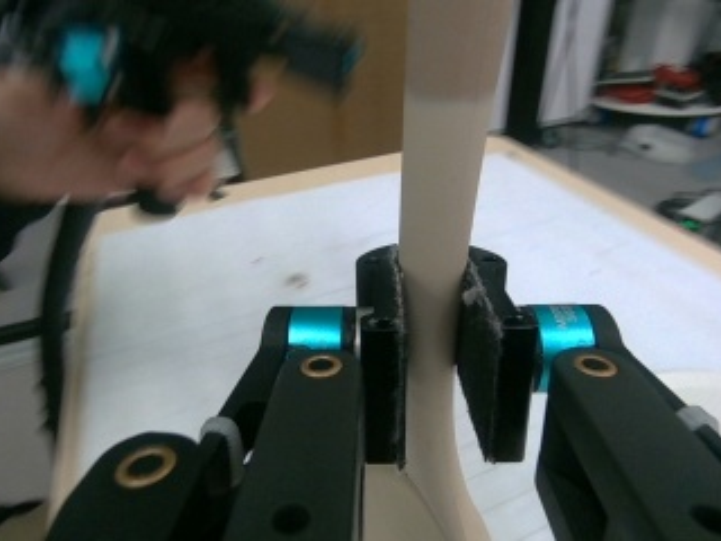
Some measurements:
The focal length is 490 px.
* **depth of the spot at pixel 463,424 (centimeters):** 30
* **the spot at pixel 717,46 camera distance (centimeters):** 281
* **range the spot at pixel 717,46 to the spot at pixel 463,424 (centimeters):** 355
* **farther from camera (the spot at pixel 672,364 vs the spot at pixel 717,89):** spot at pixel 717,89
* **range to the spot at pixel 602,233 (centimeters):** 48
